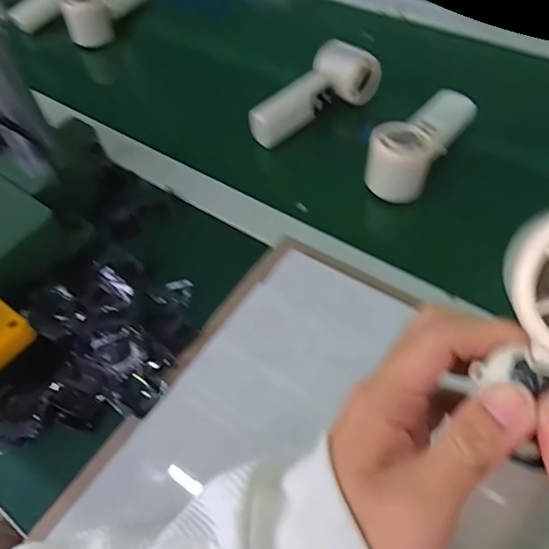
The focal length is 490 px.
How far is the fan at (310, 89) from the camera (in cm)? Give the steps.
Edges: (262, 146), (368, 51)
True span ≈ 16.3 cm
Span in the image = sqrt((368 - 262)^2 + (146 - 51)^2) = 142 px
Distance = focal length * true span / span in the image = 490 * 16.3 / 142 = 56.2 cm
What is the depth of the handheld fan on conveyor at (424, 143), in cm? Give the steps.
Edges: (449, 89), (374, 195)
True span ≈ 13.5 cm
Span in the image = sqrt((449 - 374)^2 + (195 - 89)^2) = 130 px
Distance = focal length * true span / span in the image = 490 * 13.5 / 130 = 50.9 cm
